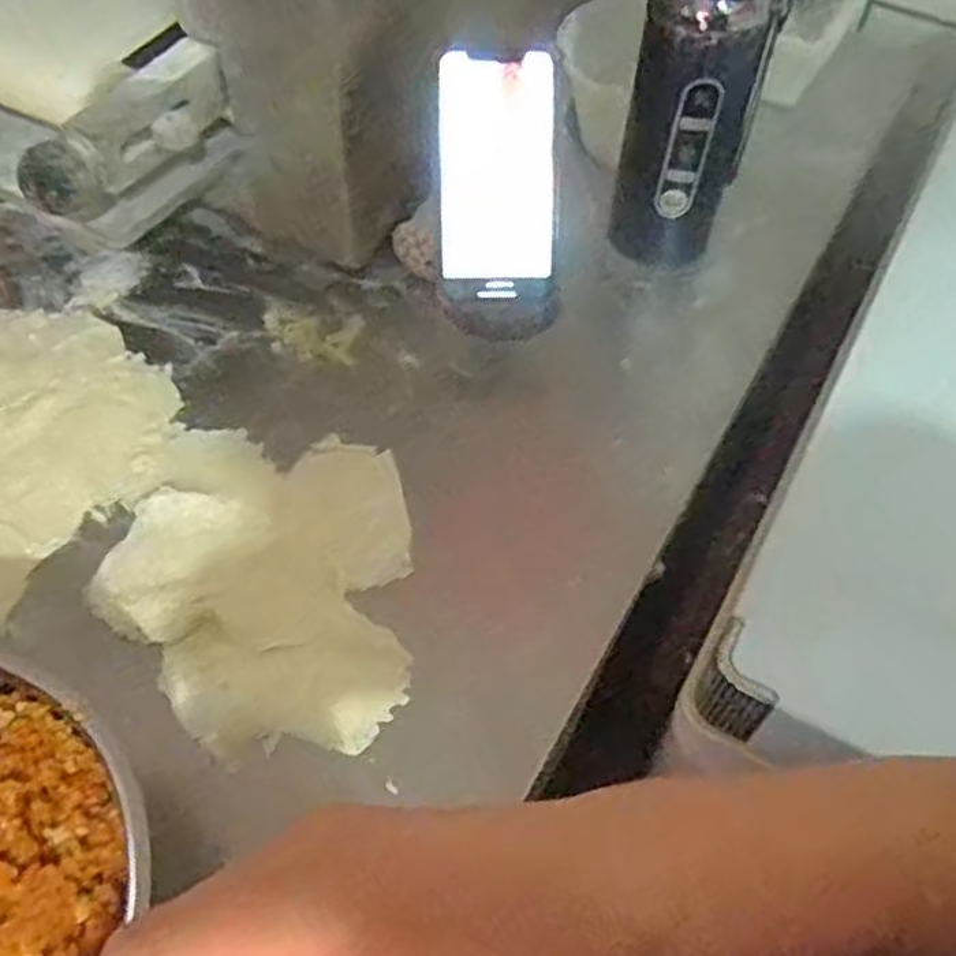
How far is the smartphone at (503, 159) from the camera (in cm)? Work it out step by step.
Edges: (492, 59), (490, 297)
True span across the line of sight ~ 14.4 cm
Apparent span = sqrt((492 - 490)**2 + (297 - 59)**2) = 238 px
Focal length ~ 910 px
Depth = focal length * true span / apparent span = 910 * 14.4 / 238 = 55.1 cm
